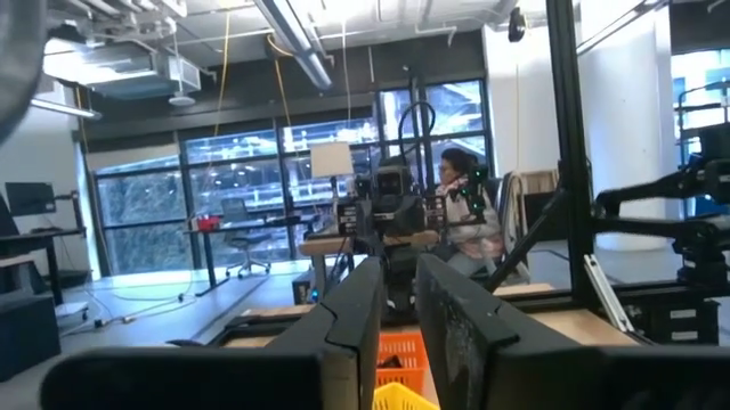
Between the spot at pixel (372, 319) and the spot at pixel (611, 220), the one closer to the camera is the spot at pixel (372, 319).
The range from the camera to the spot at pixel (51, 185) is 14.1ft.
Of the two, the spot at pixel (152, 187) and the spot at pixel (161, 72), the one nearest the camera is the spot at pixel (161, 72).
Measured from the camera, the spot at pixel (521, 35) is 12.9ft away.
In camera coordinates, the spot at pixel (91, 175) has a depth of 15.4ft.
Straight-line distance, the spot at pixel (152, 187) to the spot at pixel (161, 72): 4.8ft.
